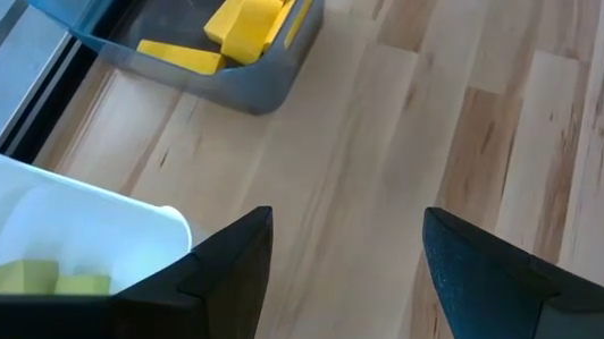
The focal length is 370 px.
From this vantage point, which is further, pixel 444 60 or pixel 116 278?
pixel 444 60

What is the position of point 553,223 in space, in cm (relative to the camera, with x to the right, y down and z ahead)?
(17.3, 3.7, 24.3)

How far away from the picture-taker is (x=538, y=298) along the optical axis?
0.060 m

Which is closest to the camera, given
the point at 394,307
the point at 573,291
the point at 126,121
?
the point at 573,291

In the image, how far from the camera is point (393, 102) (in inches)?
11.25

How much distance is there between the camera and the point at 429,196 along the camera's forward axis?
26.0 cm

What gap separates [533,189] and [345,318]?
0.521 feet

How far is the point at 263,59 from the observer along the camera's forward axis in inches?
8.79

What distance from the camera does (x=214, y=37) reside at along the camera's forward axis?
309mm

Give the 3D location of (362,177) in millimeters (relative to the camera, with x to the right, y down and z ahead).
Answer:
(45, 6, 271)

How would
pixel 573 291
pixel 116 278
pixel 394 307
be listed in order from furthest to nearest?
pixel 116 278 → pixel 394 307 → pixel 573 291

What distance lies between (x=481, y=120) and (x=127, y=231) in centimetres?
27.9

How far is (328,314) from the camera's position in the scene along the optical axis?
0.245m

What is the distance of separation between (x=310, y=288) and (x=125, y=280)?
13.3 cm

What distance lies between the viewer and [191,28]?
330mm

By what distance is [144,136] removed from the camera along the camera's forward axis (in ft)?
1.004

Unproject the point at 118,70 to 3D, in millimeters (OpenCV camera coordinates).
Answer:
(-161, -87, 329)

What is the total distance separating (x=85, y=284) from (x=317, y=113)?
8.01 inches

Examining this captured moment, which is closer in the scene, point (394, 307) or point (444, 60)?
point (394, 307)

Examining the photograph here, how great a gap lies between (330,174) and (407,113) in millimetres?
76

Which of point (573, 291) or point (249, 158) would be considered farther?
point (249, 158)

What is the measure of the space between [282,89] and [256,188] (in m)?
0.078

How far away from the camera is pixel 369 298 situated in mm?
245
